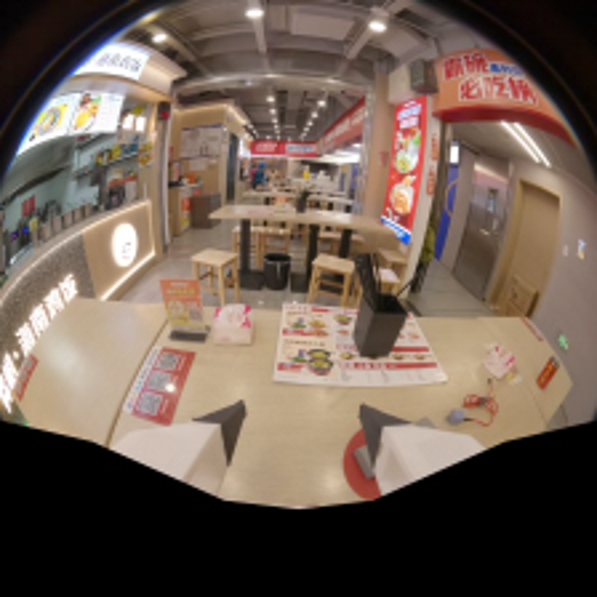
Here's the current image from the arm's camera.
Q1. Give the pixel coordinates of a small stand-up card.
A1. (182, 299)

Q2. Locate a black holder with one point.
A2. (379, 321)

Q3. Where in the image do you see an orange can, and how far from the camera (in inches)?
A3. can't see any orange can

